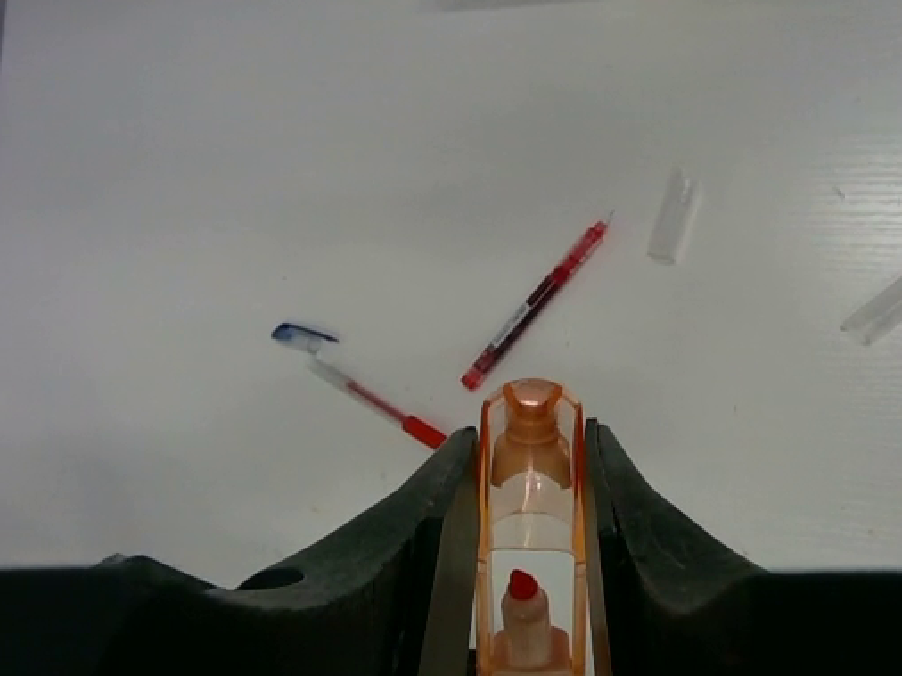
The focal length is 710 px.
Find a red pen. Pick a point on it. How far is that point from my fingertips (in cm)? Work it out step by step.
Where the fingertips would meet: at (533, 444), depth ≈ 14.9 cm
Red pen: at (583, 248), depth ≈ 36.6 cm
Forward = object depth − fingertip depth = 36.6 − 14.9 = 21.7 cm
Right of the fingertips ≈ 1.9 cm
Down from the fingertips ≈ -7.3 cm
Distance = √(forward² + right² + down²) = √(21.7² + 1.9² + (-7.3)²) = 23.0 cm
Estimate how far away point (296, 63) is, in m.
0.458
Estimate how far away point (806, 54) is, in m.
0.335
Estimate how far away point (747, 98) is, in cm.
34.4
